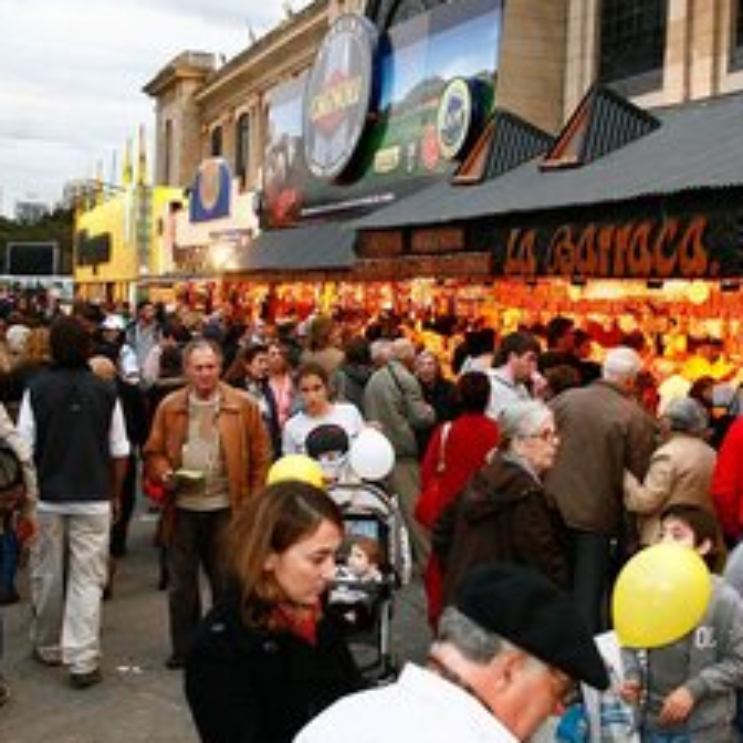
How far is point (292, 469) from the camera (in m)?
5.87
